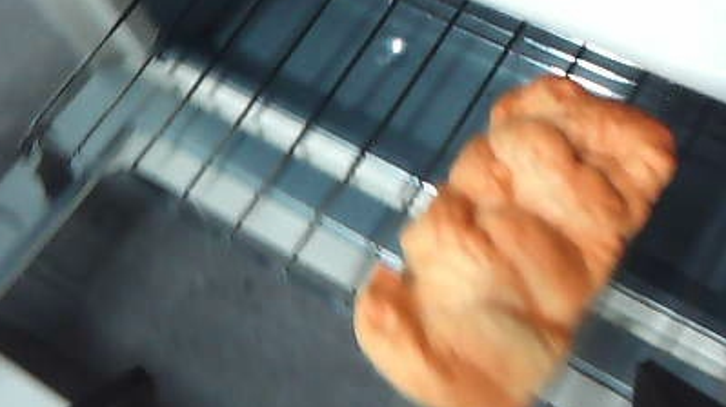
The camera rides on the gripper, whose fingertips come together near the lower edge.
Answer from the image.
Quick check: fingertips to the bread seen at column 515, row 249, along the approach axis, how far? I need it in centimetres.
8.9 cm
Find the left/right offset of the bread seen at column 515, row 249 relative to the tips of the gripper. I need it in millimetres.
right: 31 mm
